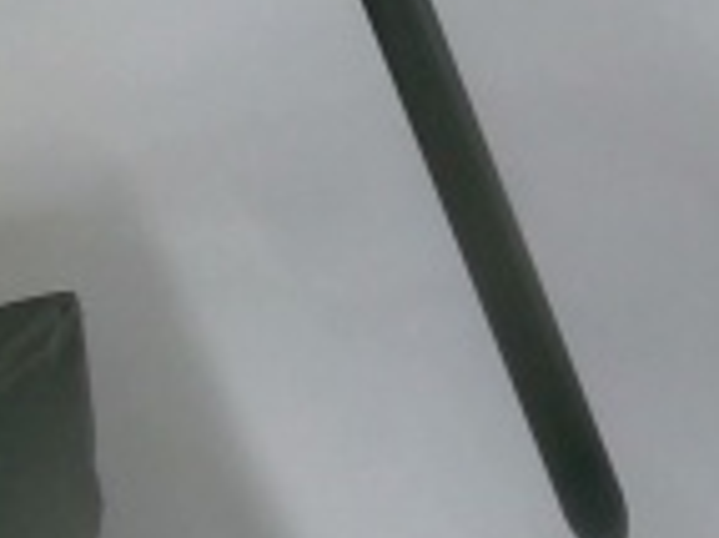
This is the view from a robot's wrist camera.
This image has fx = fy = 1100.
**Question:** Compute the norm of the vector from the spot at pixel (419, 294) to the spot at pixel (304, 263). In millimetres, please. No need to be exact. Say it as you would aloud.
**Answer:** Thirty-seven millimetres

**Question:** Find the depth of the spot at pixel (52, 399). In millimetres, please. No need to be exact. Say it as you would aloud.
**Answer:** Eighty-eight millimetres

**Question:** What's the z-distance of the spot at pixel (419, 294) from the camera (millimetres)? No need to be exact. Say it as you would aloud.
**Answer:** Two hundred sixty-eight millimetres

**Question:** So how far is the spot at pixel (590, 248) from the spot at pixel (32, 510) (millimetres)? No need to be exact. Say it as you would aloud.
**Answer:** One hundred ninety-nine millimetres

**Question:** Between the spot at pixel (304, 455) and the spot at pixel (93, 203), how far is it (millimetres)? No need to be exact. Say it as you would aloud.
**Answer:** One hundred thirty-four millimetres

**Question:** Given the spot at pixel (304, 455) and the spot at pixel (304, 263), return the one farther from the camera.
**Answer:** The spot at pixel (304, 263)

